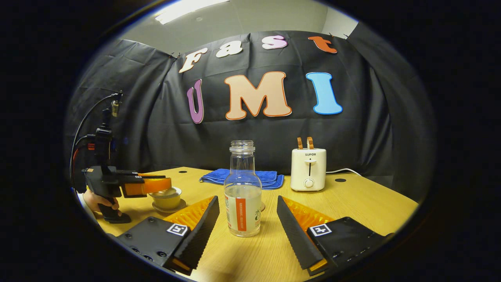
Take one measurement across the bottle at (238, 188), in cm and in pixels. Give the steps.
Real size: about 5.2 cm
Edge pixels: (224, 188), (261, 188)
Apparent size = 261 - 224 = 37 px
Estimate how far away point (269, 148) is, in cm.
61.4
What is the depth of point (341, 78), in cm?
44.7
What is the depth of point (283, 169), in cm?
60.3
